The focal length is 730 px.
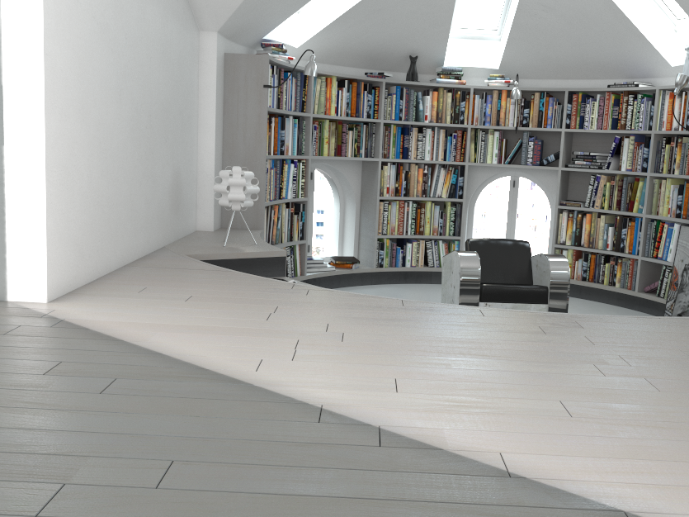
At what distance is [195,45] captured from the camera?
17.3ft

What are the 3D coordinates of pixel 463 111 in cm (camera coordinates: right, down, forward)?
(121, -149, 741)

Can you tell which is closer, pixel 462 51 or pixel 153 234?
pixel 153 234

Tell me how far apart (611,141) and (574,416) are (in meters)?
5.81

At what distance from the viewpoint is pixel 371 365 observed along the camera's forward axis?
2368mm

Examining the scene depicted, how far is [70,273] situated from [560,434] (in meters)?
2.29

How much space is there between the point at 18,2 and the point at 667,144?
216 inches

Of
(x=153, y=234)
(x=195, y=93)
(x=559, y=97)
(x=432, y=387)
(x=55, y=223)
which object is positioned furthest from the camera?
(x=559, y=97)

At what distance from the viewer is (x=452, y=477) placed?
1580 millimetres

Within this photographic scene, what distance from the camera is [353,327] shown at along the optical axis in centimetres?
285

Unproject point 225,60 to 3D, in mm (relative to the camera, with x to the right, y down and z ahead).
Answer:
(-920, -1533, 5691)

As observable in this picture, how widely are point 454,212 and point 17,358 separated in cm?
576

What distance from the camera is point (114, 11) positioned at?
363cm

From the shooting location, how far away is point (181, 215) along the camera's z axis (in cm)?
513

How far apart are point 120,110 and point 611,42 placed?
4.80 meters

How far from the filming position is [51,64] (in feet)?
9.73

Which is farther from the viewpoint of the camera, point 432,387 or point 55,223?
point 55,223

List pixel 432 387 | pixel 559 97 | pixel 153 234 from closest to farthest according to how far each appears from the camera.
pixel 432 387 < pixel 153 234 < pixel 559 97

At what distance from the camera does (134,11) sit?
12.9ft

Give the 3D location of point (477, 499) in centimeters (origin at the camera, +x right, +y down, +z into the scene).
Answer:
(27, 49, 149)

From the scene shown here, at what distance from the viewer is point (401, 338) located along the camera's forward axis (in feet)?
8.93

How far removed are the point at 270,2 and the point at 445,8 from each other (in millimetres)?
2051

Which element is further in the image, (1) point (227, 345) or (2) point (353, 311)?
(2) point (353, 311)
